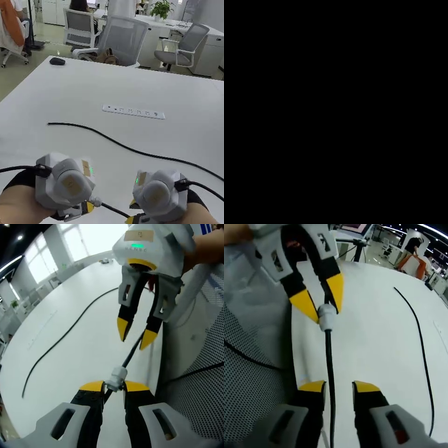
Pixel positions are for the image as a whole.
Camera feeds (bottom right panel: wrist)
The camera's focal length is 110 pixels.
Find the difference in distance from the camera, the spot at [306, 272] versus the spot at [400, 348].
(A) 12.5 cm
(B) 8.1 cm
(A) 12.5 cm
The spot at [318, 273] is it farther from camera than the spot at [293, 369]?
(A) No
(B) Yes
(A) No
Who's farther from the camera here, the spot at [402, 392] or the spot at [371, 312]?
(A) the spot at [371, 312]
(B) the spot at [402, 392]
(A) the spot at [371, 312]
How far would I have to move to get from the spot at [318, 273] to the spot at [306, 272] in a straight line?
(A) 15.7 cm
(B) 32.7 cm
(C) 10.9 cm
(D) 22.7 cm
(B) 32.7 cm
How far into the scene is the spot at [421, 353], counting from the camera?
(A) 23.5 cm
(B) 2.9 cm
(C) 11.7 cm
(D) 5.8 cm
(A) 23.5 cm
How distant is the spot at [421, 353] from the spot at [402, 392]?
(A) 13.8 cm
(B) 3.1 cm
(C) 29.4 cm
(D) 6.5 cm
(A) 13.8 cm
